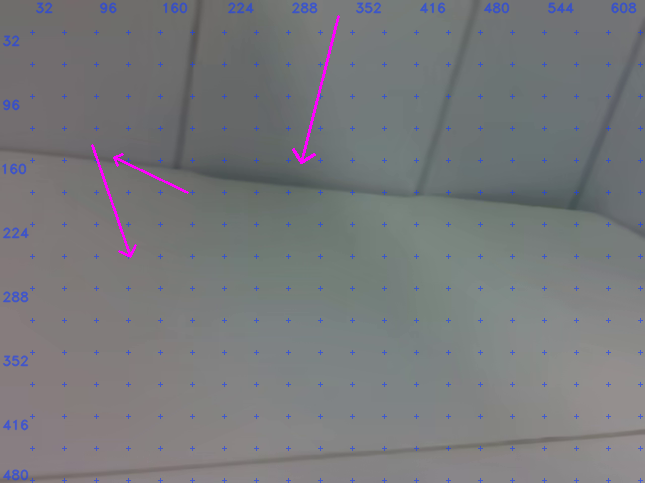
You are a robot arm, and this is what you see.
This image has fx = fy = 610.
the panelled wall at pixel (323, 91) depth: 88.9 centimeters.
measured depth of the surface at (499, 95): 99.8 centimeters.
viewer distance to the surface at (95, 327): 46.2 centimeters.
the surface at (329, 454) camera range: 38.6 centimeters.
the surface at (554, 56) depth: 100.5 centimeters.
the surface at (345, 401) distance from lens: 44.0 centimeters.
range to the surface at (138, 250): 60.4 centimeters.
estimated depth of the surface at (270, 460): 37.0 centimeters.
